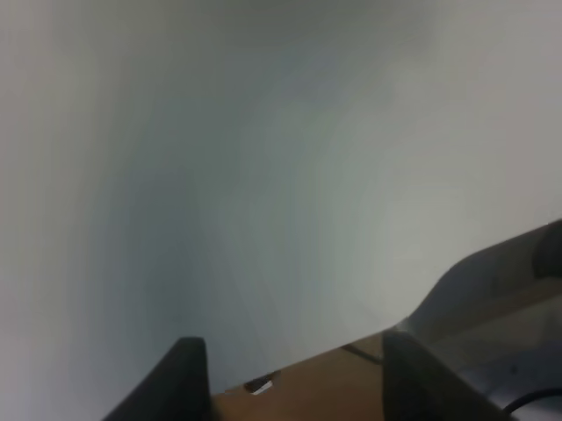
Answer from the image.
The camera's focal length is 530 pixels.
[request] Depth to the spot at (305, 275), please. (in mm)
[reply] 302mm
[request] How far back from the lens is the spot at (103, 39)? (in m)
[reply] 0.281m
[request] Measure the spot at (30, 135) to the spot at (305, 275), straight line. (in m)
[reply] 0.171m
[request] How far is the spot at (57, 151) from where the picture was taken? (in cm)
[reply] 29.8cm
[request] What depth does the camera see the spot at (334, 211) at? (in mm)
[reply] 293mm
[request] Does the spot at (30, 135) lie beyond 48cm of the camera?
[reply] No
